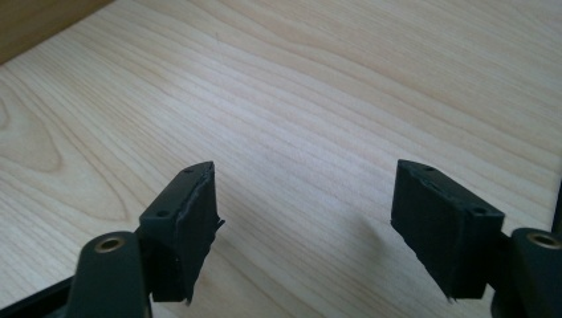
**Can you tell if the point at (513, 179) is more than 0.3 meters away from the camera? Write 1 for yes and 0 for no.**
0

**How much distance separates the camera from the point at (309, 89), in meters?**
0.145 meters.

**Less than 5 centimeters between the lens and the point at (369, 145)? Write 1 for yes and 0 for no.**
0

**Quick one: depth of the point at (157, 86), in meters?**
0.143 meters.

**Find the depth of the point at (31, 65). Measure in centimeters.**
14.6 centimeters.

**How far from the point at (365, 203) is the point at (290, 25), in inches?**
4.4 inches.

